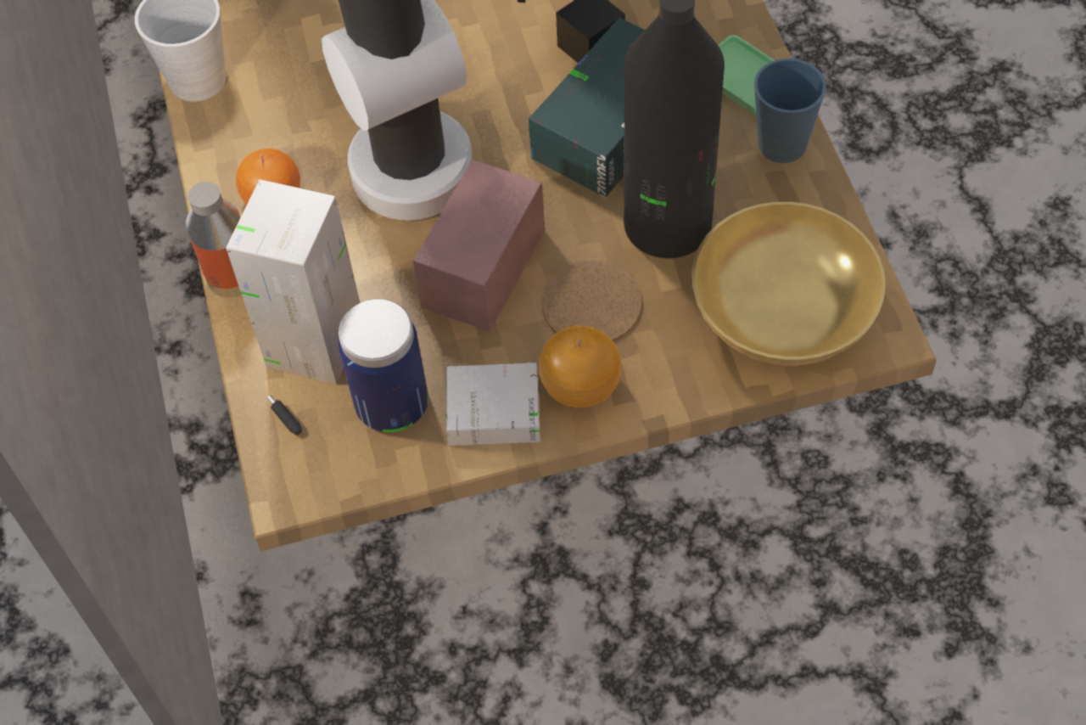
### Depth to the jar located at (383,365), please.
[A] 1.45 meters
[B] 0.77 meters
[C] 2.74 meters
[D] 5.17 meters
A

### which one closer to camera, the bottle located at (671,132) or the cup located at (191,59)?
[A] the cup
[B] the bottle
B

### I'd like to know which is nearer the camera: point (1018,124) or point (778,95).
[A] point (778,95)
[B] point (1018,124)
A

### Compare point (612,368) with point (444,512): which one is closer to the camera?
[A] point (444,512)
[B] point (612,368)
B

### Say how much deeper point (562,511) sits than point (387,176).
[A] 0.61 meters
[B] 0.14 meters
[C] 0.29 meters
A

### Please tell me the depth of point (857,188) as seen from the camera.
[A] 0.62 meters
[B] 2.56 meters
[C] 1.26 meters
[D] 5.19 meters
B

